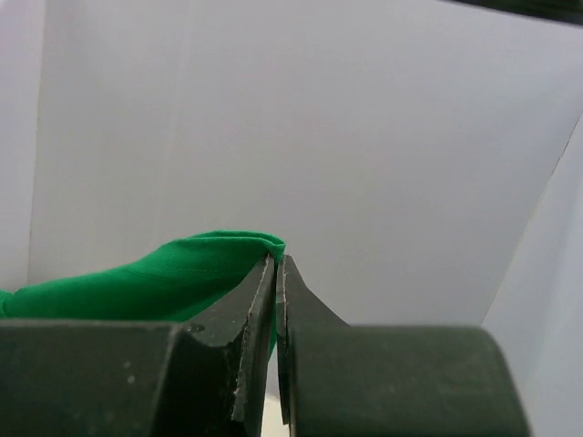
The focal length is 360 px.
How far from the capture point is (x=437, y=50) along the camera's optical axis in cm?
70.9

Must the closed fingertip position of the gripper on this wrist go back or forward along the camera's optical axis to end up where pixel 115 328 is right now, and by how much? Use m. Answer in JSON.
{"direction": "back", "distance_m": 0.115}

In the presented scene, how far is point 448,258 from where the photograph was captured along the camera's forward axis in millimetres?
781

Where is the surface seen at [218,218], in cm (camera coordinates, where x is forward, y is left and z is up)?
(89.4, 18.4, 1.5)

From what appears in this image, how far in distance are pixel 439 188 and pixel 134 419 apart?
31.73 inches

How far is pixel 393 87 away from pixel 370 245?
1.128 feet

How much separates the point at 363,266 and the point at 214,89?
0.539 m

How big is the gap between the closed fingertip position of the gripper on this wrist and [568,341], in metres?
0.559

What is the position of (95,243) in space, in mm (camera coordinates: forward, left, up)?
(994, 552, -55)

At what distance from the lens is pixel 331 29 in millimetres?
746

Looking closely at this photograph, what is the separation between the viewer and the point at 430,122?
738mm

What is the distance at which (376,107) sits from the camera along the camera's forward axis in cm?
75.6

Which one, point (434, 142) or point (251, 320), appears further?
point (434, 142)

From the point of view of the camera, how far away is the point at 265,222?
0.867 metres

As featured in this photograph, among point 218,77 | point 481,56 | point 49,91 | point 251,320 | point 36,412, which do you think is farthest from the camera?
point 49,91

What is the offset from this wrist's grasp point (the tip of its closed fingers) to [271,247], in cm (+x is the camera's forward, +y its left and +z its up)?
(-0.8, 0.2, 0.7)

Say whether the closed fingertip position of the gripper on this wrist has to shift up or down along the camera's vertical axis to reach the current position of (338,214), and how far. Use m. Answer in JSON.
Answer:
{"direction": "up", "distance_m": 0.038}

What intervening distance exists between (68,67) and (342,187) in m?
0.756

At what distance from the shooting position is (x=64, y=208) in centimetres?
98.6

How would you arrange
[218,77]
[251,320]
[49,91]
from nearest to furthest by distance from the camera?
1. [251,320]
2. [218,77]
3. [49,91]

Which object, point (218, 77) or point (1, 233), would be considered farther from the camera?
point (1, 233)

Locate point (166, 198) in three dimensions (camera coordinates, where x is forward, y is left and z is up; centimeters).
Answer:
(91.5, 32.3, 6.6)

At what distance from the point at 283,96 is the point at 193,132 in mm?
238

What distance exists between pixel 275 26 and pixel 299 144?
25.7 centimetres

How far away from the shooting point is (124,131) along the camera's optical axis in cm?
90.0

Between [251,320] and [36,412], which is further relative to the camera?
[251,320]

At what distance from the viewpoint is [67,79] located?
90.4cm
